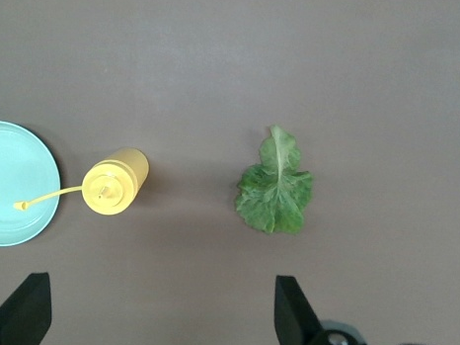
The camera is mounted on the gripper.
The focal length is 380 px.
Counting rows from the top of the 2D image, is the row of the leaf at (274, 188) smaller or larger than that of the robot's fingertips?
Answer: smaller
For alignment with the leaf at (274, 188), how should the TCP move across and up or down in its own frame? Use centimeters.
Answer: 14.3 cm right, 5.5 cm down
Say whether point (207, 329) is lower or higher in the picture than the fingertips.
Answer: lower
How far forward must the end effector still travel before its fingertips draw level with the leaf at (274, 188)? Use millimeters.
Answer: 422 mm
